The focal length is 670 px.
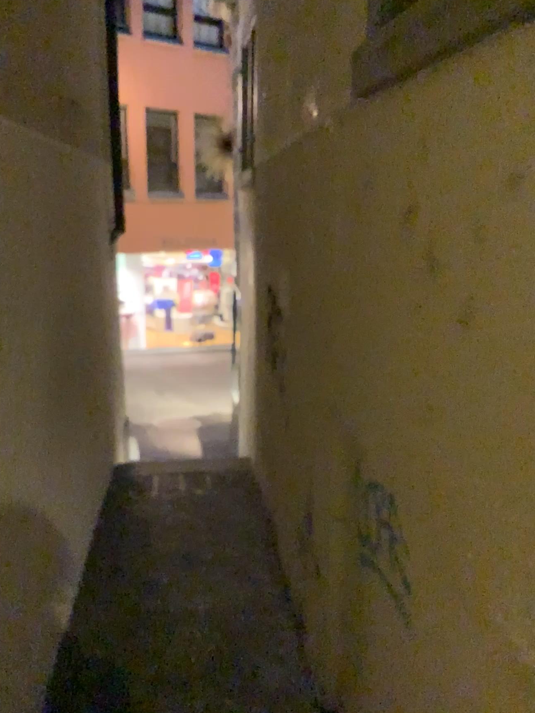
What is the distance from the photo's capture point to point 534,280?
3.67ft

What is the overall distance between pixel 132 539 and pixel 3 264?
2.69m

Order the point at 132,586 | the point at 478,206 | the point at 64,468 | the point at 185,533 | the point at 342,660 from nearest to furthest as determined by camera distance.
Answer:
1. the point at 478,206
2. the point at 342,660
3. the point at 64,468
4. the point at 132,586
5. the point at 185,533

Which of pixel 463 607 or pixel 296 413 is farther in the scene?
pixel 296 413

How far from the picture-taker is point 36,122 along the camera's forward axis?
3306mm

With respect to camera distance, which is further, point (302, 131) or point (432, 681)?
point (302, 131)

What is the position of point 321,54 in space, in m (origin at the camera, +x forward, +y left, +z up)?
(2.58, -0.21, 1.16)

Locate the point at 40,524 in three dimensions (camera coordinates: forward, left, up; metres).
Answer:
(3.17, 1.08, -0.80)

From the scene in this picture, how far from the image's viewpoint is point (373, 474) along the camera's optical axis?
2.14 metres

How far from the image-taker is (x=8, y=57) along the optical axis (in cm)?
289

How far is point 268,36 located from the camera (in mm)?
3908

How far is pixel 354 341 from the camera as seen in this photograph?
7.44 ft

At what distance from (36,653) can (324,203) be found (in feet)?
7.84

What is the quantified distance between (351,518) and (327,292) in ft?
2.87

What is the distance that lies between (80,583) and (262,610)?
1.16m

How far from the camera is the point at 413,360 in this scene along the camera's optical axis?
5.62ft

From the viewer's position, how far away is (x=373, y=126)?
1959 mm

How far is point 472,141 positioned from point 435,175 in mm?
203

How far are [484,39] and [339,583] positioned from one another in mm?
2134

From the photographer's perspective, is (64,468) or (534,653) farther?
(64,468)

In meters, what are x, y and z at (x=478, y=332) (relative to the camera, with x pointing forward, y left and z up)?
(1.33, -0.42, 0.05)

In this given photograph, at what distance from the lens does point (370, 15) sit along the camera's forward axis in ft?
6.33

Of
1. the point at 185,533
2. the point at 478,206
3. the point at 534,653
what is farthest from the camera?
the point at 185,533
